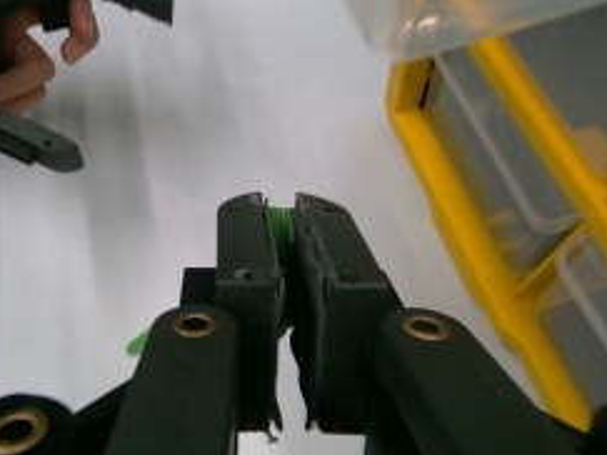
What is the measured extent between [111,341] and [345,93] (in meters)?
0.215

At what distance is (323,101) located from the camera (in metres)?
0.363

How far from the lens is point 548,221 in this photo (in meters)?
0.214

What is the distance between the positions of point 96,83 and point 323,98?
163mm

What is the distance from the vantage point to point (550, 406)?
0.876ft

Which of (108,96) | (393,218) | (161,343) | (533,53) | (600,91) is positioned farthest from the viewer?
(108,96)

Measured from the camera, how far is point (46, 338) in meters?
0.295

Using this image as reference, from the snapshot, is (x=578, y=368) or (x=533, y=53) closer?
(x=533, y=53)

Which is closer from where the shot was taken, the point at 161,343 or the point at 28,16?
the point at 161,343

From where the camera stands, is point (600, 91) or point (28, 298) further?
point (28, 298)

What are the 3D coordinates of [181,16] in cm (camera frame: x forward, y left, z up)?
(39.8, 9.3, 16.1)

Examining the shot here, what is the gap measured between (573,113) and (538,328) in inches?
4.49

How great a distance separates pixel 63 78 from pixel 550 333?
34.3cm

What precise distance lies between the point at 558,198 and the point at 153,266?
21.0 centimetres

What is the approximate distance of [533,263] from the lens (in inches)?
10.22

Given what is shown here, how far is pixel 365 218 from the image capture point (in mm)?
326

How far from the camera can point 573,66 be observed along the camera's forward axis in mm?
192

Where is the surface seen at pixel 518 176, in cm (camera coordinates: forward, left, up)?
(22.2, -8.2, 2.0)

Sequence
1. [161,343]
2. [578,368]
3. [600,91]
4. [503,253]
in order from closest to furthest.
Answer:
[161,343]
[600,91]
[578,368]
[503,253]

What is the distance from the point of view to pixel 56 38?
387 millimetres

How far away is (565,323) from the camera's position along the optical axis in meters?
0.251

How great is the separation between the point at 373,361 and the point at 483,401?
0.055 ft

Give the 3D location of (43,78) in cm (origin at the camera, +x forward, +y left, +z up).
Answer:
(28.6, 14.7, 8.4)
